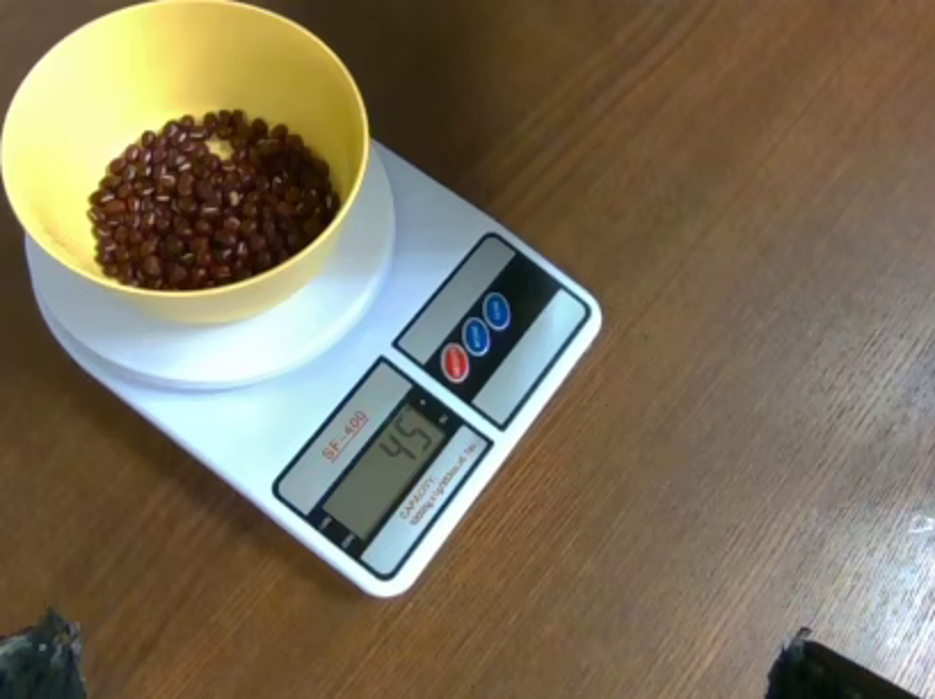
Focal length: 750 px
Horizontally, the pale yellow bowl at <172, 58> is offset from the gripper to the left.
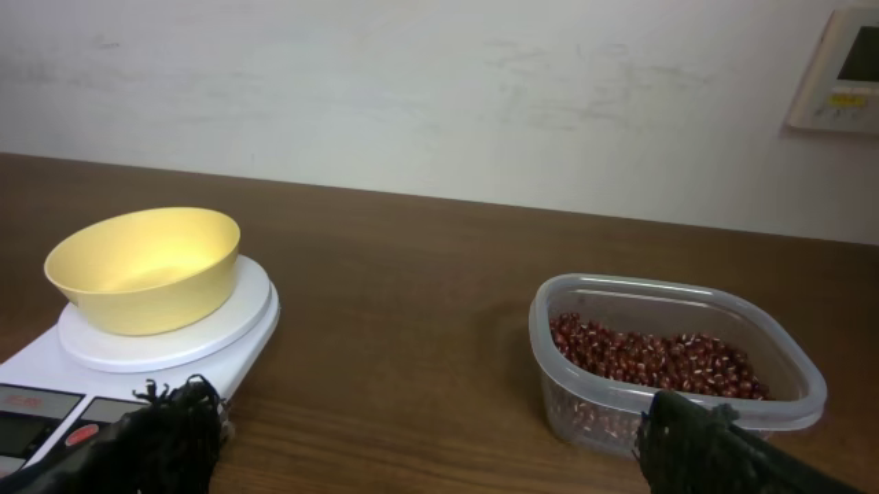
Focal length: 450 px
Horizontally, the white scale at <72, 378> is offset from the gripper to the left.
